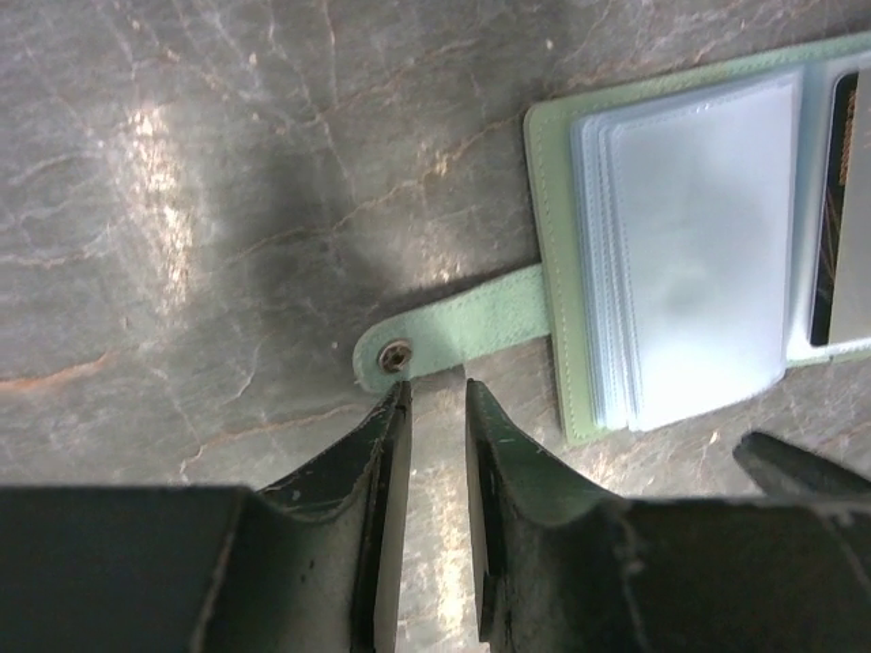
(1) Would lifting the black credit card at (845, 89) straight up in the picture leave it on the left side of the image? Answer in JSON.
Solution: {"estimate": "no"}
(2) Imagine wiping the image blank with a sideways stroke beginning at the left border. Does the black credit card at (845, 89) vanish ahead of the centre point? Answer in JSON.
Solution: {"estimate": "no"}
